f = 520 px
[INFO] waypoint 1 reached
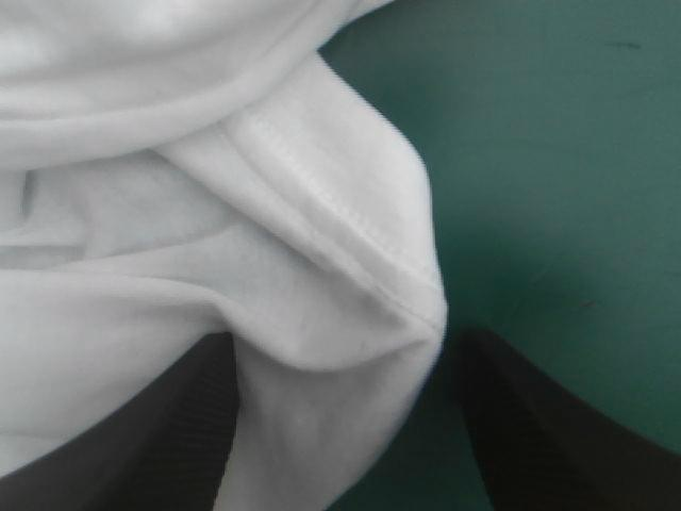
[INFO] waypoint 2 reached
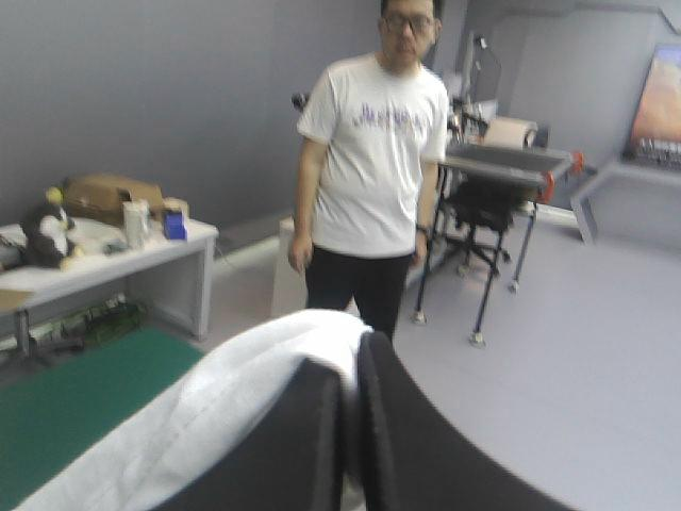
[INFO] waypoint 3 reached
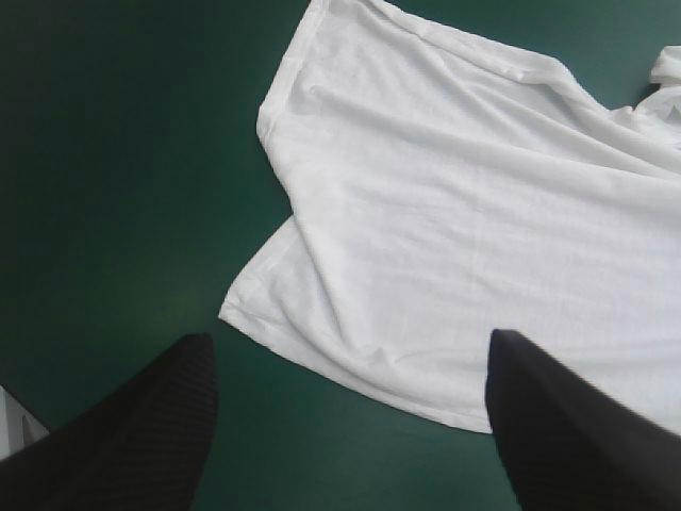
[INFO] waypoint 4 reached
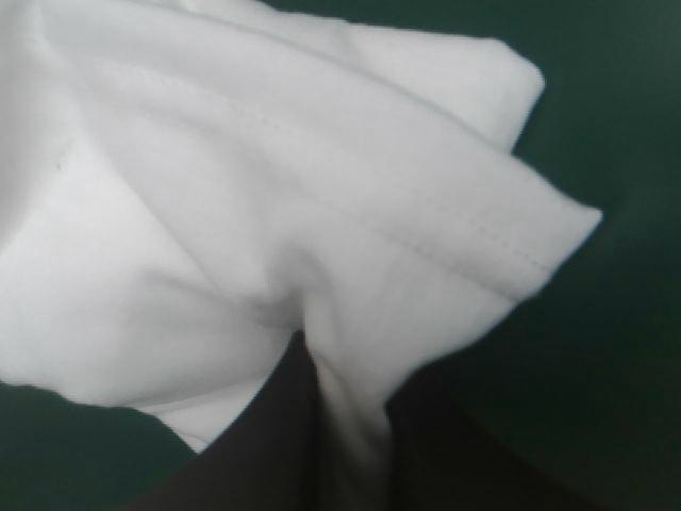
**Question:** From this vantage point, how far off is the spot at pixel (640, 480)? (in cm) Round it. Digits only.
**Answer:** 10

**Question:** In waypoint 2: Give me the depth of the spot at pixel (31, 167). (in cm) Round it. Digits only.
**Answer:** 203

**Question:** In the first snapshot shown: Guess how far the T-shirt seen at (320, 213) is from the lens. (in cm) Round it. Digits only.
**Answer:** 11

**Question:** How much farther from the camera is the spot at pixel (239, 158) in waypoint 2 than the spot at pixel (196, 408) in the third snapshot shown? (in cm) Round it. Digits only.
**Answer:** 307

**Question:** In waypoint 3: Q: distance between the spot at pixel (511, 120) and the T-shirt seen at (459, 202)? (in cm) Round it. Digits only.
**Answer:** 9

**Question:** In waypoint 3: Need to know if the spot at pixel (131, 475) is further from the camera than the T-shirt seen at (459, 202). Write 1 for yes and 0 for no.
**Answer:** 0

